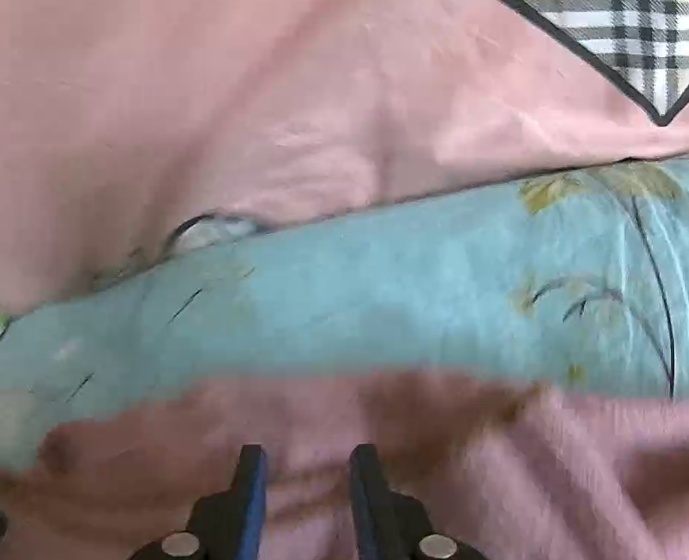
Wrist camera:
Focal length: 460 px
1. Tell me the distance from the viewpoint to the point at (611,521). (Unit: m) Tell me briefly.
About 0.102 m from the camera.
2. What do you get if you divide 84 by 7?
84 divided by 7 is 12.
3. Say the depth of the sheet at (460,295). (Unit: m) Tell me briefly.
It's roughly 0.188 m from the lens.
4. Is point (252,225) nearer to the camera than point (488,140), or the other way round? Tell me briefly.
Point (488,140) is closer to the camera.
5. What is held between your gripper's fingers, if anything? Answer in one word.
Nothing
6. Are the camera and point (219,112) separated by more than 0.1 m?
yep
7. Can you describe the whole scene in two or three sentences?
Layers of fabric fill your view, with a fuzzy pink cloth nearest you, a light blue floral fabric in the middle and a smooth pink fabric at the top. A black and white checked patch with a dark border shows in the top right corner. The two dark fingers of your gripper are at the bottom, spread apart.
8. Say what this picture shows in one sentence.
Your open gripper is in front of a soft pink cloth, with a blue floral fabric and a smoother pink fabric beyond it.
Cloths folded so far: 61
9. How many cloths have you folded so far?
61 cloths
